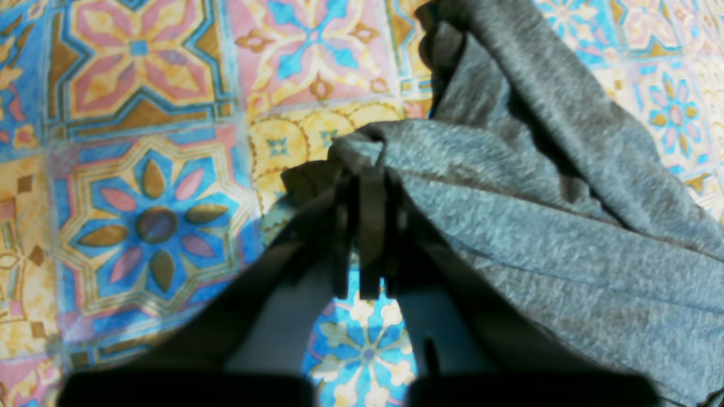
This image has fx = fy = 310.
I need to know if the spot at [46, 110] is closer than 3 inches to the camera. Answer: nope
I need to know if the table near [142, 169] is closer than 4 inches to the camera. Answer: nope
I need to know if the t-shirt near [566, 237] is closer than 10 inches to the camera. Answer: yep
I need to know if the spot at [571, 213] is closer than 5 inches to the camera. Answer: nope
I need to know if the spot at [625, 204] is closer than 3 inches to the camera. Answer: nope
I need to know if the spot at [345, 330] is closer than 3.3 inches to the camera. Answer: nope
